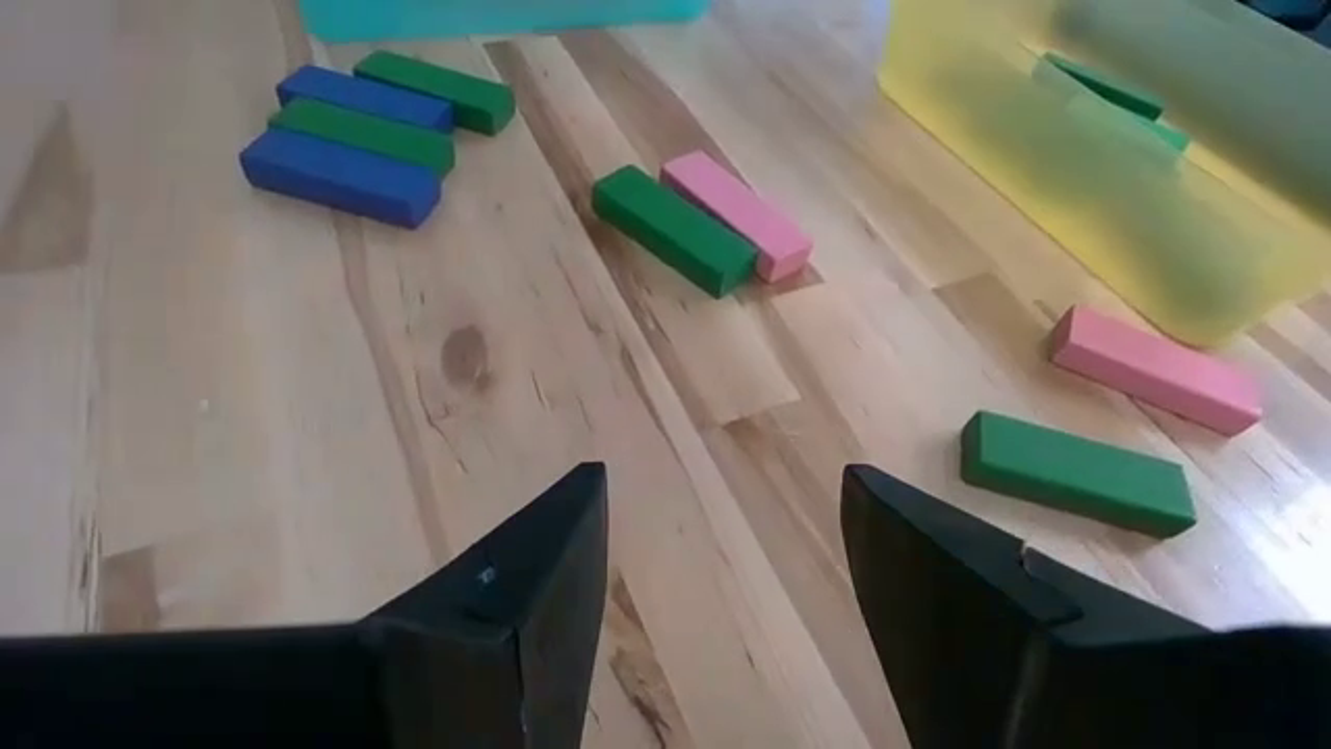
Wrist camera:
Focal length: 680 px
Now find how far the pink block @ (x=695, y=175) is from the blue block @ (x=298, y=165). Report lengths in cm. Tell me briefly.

Close to 16.6 centimeters.

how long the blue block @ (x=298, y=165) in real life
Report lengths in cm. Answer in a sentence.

It measures roughly 8.0 centimeters.

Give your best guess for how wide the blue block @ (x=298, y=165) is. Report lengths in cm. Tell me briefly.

Probably around 2.8 centimeters.

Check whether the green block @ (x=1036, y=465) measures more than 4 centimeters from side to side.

No.

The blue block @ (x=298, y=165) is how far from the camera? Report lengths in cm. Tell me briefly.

About 27.5 centimeters from the camera.

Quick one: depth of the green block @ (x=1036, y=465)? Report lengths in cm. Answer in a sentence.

I'd estimate 22.7 centimeters.

